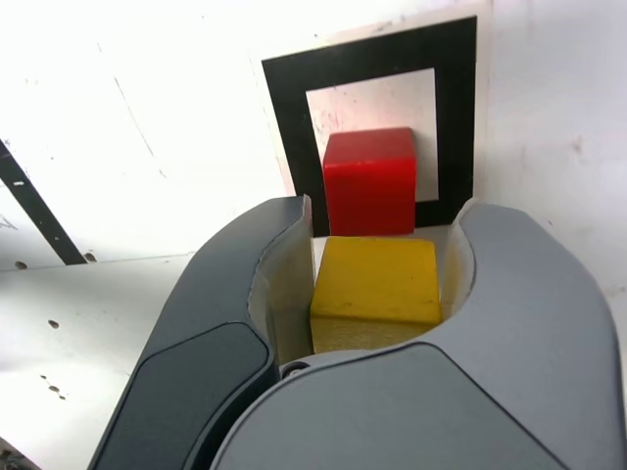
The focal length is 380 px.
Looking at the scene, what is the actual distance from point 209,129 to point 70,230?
5.40 inches

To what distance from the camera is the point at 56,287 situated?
30.2 centimetres

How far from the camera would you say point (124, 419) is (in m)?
0.062

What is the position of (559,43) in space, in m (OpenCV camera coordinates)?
(0.108, -0.083, 0.164)

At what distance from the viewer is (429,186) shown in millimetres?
210

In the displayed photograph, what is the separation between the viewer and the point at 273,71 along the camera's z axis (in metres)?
0.186

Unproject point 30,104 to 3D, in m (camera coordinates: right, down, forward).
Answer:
(-0.157, -0.074, 0.212)

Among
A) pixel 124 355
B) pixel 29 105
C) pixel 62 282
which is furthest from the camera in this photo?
pixel 124 355

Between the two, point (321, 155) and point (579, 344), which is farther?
point (321, 155)

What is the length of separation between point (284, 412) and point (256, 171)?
0.177m

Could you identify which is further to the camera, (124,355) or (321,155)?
(124,355)

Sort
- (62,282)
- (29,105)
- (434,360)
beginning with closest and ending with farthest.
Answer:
(434,360) < (29,105) < (62,282)

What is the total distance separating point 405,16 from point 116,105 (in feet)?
0.506

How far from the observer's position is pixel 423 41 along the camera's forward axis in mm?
170

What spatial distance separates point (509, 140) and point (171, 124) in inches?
6.98

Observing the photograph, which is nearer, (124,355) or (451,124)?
(451,124)

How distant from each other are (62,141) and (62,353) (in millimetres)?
233

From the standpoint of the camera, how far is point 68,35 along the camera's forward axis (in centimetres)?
18.8

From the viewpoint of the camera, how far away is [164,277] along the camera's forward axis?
0.918 ft

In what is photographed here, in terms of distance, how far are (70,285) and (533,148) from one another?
0.331 metres

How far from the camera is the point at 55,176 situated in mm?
239

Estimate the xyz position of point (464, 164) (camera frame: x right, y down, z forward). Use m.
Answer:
(0.081, -0.037, 0.200)

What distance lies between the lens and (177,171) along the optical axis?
0.739 ft
